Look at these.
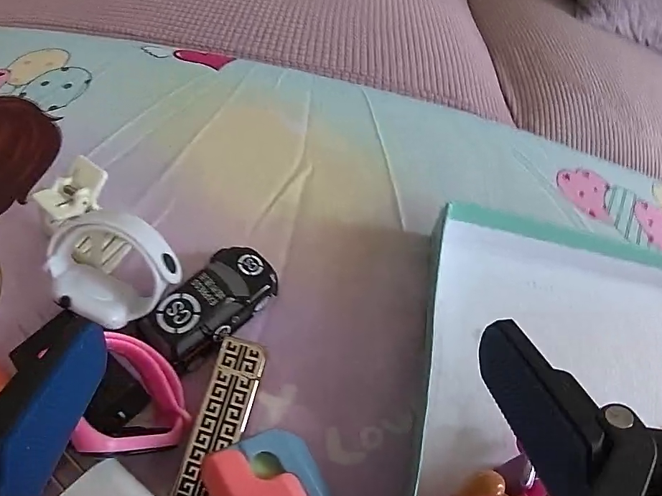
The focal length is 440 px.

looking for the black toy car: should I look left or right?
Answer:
left
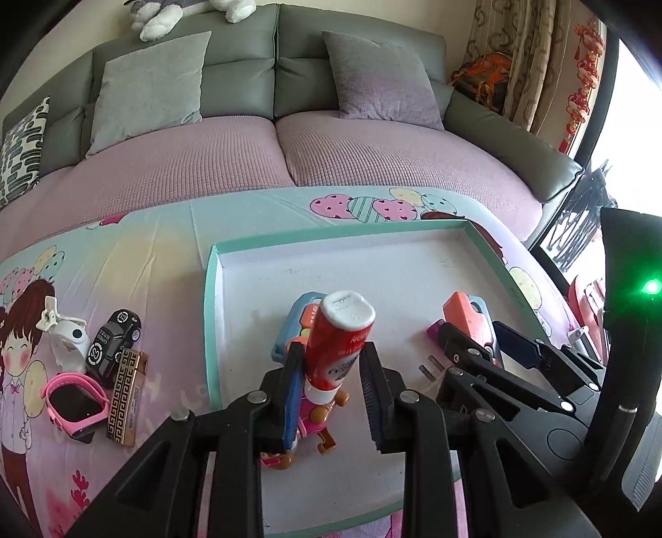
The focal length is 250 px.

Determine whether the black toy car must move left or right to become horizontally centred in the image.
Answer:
right
